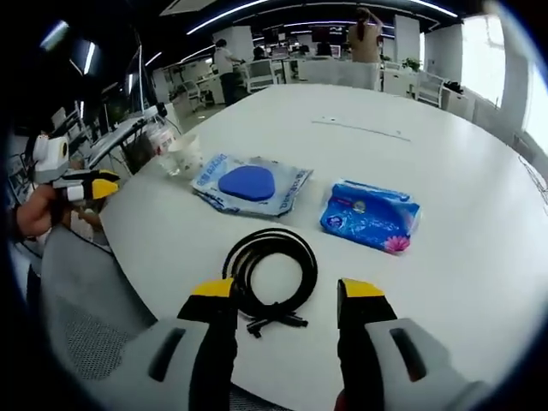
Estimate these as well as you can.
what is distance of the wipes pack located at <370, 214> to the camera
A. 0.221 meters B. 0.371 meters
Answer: A. 0.221 meters
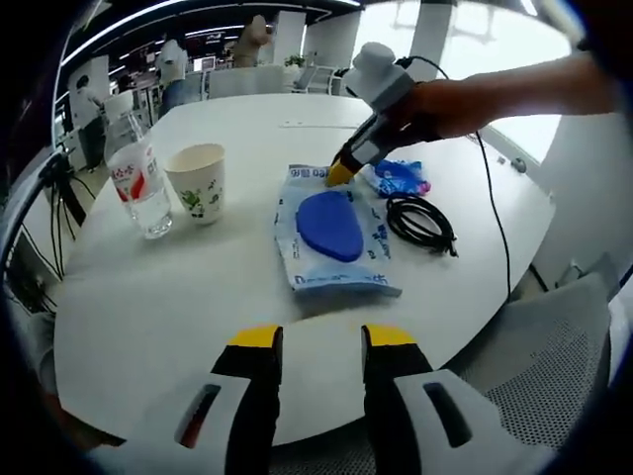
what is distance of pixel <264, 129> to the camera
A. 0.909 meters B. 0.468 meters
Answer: B. 0.468 meters
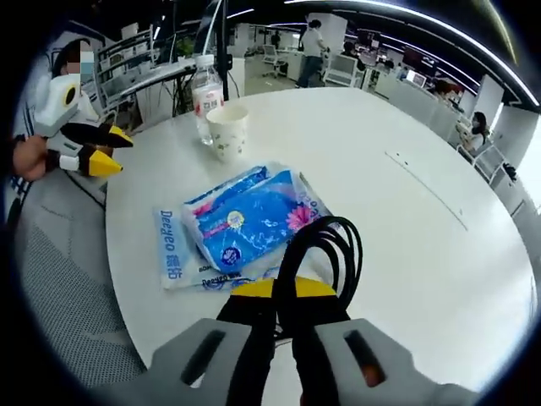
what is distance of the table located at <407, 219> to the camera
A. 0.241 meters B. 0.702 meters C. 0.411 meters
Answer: A. 0.241 meters
